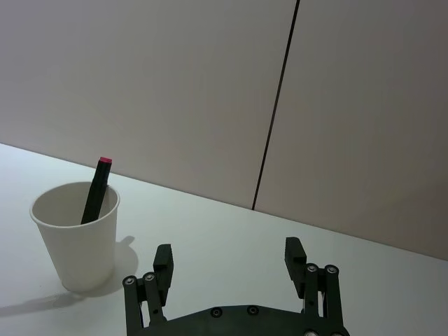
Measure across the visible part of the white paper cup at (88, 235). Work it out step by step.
Real span ~ 12.8 cm
Edge pixels: (65, 185), (108, 277)
Span in pixels = sqrt((108 - 65)**2 + (277 - 185)**2) = 102 px
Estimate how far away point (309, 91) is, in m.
0.404
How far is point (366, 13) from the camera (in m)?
0.342
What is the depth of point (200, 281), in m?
0.376
